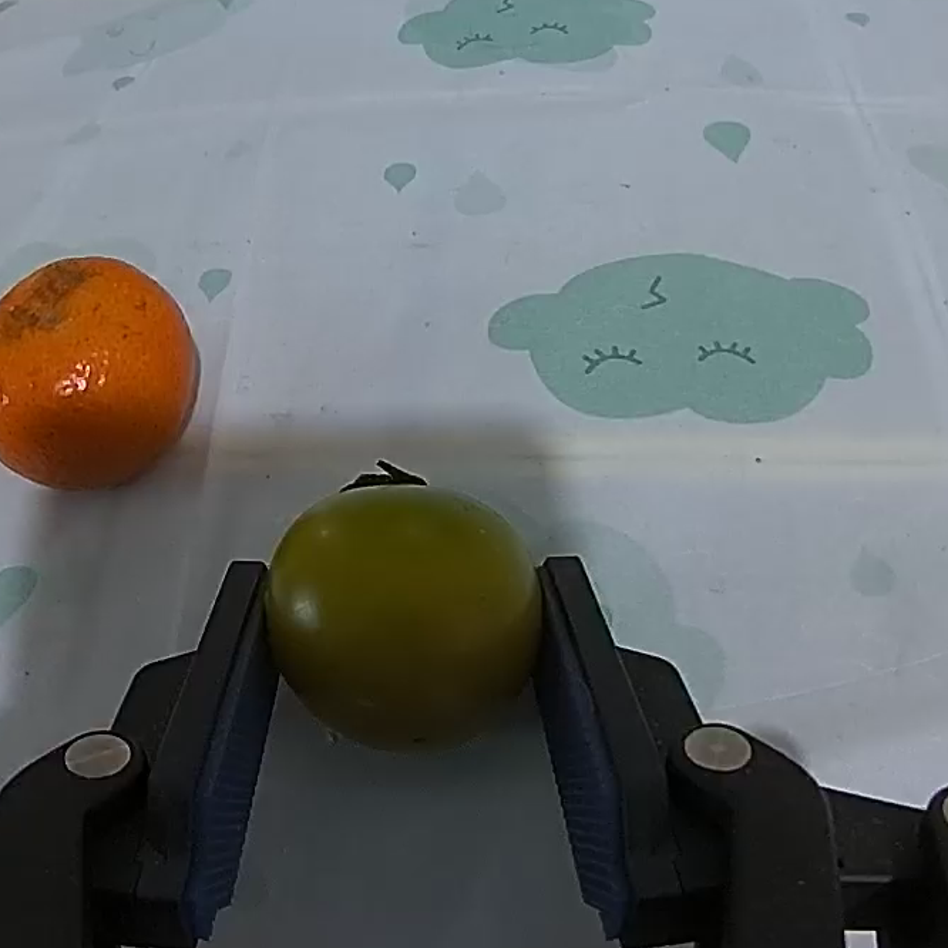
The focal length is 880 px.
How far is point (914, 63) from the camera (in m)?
0.205
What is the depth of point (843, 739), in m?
0.105
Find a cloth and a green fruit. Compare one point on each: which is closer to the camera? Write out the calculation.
Cloth: pixel (695, 83), depth ~ 20.8 cm
Green fruit: pixel (403, 617), depth ~ 9.8 cm
Compare the depths: 9.8 < 20.8
Answer: green fruit
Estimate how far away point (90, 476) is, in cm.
14.3
